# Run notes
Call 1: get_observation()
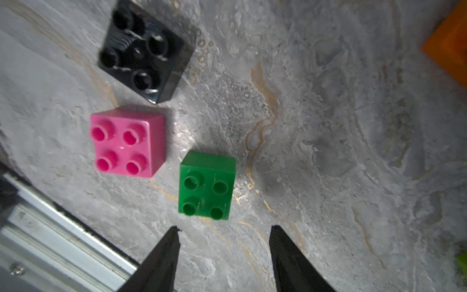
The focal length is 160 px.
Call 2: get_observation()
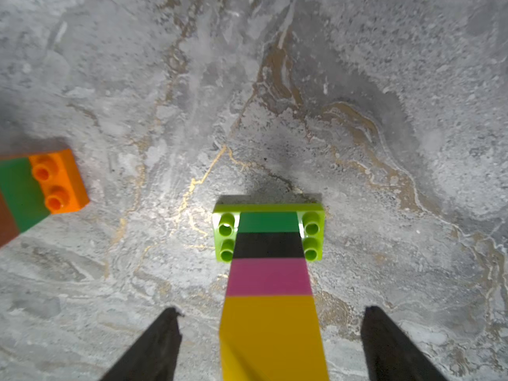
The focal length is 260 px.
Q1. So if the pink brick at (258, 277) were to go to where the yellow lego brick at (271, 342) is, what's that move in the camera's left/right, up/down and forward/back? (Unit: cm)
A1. Right by 0.5 cm, down by 1.0 cm, back by 2.1 cm

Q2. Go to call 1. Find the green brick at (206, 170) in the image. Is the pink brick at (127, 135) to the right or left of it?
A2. Left

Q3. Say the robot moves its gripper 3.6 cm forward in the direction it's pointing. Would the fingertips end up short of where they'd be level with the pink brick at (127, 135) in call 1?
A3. No

